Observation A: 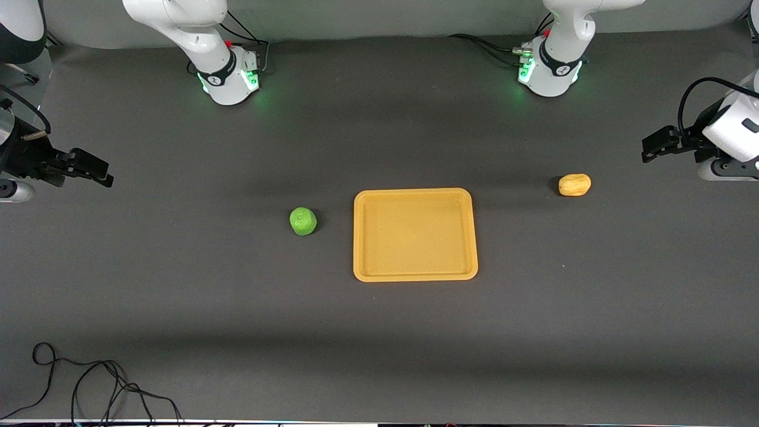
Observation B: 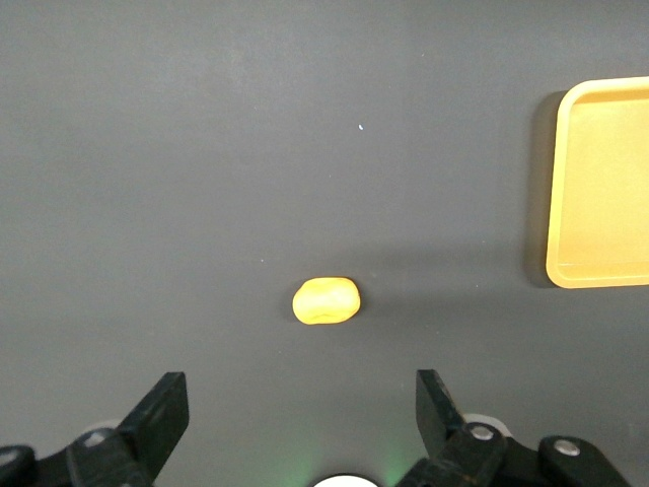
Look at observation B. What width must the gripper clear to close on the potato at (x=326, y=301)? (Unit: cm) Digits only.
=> 6.3
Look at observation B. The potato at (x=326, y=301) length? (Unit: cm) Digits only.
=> 9.1
